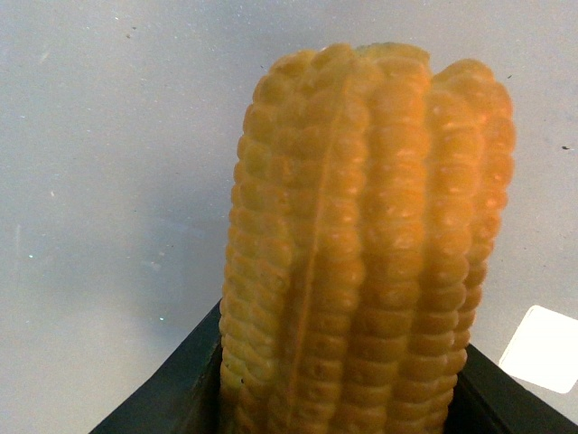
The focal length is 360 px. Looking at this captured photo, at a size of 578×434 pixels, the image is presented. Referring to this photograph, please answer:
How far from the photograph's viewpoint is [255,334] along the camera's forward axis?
6.4 cm

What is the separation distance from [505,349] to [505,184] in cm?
8.1

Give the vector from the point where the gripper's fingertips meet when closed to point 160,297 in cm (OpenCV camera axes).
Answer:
(-5.1, 0.3, 2.0)

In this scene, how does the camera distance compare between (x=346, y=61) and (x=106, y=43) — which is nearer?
(x=346, y=61)

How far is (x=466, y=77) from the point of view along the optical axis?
0.063m

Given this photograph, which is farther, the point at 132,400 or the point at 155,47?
the point at 155,47

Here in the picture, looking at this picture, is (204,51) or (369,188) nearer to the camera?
(369,188)

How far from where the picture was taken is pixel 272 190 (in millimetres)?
63

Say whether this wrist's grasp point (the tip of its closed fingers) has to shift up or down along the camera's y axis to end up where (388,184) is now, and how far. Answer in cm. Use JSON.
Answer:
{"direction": "up", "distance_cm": 2.8}

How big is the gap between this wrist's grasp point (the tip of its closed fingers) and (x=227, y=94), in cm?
6.7

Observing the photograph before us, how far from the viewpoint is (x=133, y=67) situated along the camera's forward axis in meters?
0.107

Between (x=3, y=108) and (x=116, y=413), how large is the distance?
0.102m

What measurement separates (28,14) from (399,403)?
13.9 cm

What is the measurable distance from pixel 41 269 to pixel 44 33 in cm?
7.4

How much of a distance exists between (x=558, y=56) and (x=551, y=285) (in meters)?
0.069

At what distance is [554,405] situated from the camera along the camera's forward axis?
121 mm

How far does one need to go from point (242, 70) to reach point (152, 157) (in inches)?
1.51

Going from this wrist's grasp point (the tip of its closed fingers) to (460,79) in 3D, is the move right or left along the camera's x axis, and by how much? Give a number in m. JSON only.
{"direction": "right", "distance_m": 0.022}

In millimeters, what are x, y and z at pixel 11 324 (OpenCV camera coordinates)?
(-95, 35, 122)

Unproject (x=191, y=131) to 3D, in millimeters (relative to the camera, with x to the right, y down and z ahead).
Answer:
(-30, -28, 110)

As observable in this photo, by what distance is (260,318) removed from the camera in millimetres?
63

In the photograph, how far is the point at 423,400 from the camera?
6.2cm

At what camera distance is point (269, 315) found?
62 mm

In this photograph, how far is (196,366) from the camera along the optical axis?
0.065 meters

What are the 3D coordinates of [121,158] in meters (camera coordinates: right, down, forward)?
(-0.052, -0.020, 0.112)
